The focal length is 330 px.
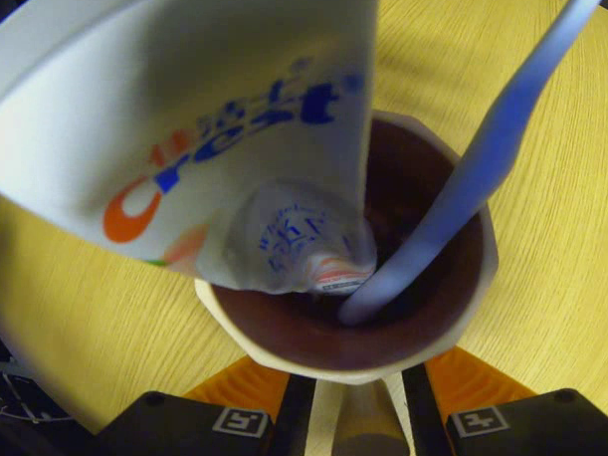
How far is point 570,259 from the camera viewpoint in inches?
5.64

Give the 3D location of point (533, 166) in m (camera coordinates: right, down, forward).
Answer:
(0.142, -0.040, 0.159)

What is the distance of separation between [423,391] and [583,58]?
317 mm

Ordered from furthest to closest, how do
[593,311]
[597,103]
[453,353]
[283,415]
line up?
[597,103] → [593,311] → [453,353] → [283,415]

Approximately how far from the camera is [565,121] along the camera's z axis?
15.8 cm

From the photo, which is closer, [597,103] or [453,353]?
[453,353]

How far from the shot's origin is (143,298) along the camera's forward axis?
0.189m

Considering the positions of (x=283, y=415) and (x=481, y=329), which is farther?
(x=481, y=329)

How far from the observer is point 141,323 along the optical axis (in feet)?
0.610

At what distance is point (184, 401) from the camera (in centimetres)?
7.8

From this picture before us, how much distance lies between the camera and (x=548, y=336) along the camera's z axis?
0.452 ft

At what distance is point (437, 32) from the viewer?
19.0 cm

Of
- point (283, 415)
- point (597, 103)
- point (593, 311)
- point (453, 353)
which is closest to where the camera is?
point (283, 415)

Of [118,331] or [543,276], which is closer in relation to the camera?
[543,276]

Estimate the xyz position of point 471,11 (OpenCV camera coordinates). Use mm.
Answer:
(139, -213, 189)

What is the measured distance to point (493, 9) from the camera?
0.186 meters

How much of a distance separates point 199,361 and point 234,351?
0.026 m

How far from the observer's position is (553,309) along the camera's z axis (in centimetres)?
14.0

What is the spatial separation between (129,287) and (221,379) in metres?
0.130

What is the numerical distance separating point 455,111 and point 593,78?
0.156m

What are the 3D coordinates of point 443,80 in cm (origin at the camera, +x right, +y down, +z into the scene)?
(9.3, -11.4, 18.1)

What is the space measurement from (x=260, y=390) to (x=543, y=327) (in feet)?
0.518

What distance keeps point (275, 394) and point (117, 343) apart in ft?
0.523
